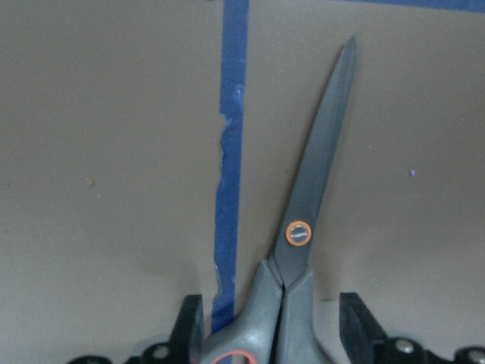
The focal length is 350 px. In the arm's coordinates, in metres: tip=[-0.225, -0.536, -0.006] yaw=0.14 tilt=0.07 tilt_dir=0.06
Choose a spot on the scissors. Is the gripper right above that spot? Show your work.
Scissors: at (303, 251)
Where the gripper would land: (270, 310)
Error right in the picture ≈ 0.012 m
Error up in the picture ≈ 0.031 m
Picture right, in the arm's axes = (cos(yaw), sin(yaw)) = (cos(0.14), sin(0.14)) = (0.990, 0.140)
Picture up, in the arm's axes = (-sin(yaw), cos(yaw)) = (-0.140, 0.990)
Move = error right * picture right + error up * picture up = 0.012 * (0.990, 0.140) + 0.031 * (-0.140, 0.990) = (0.008, 0.032) m
New position = tip + move = (-0.225, -0.536) + (0.008, 0.032) = (-0.217, -0.504) m
Length of the move = sqrt(0.008^2 + 0.032^2) = 0.033 m
Lined up (within 0.02 m)? 0.033 >= 0.02, so no
